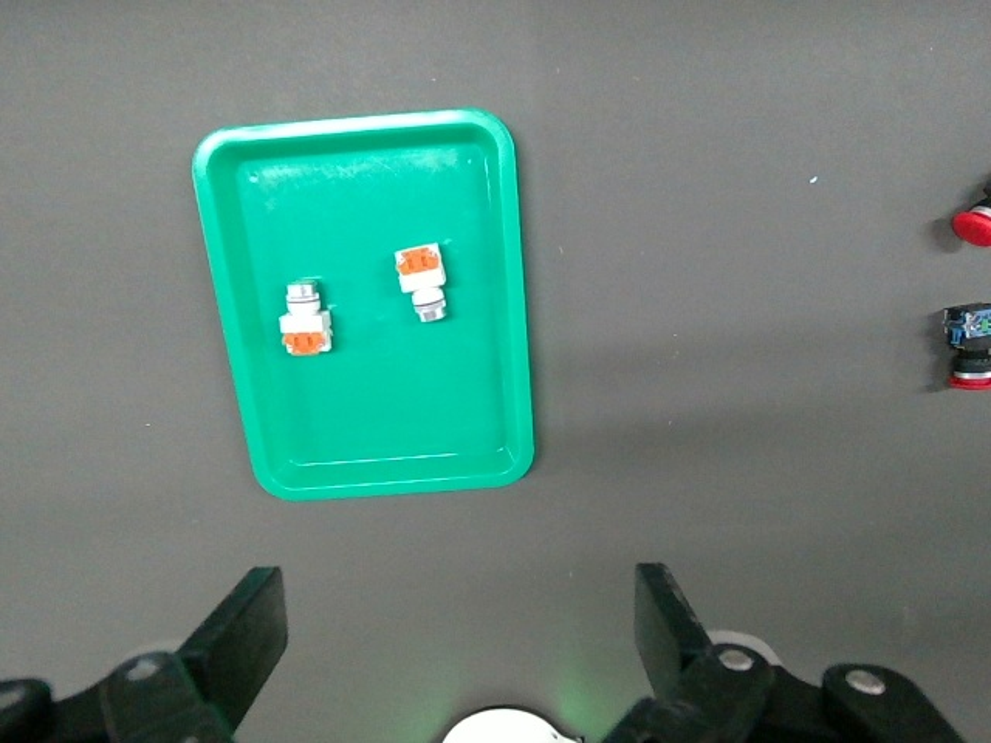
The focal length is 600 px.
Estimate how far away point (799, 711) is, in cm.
9.9
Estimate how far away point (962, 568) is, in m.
0.630
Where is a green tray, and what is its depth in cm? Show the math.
Position in the image: (414, 406)
Opposite edges: (350, 120), (381, 494)
Apparent size = √((381 - 350)² + (494 - 120)²) = 375 px
Physical size ≈ 33.0 cm
Distance = focal length × physical size / apparent size = 600 × 33.0 / 375 = 52.8 cm
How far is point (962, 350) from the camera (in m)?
0.547
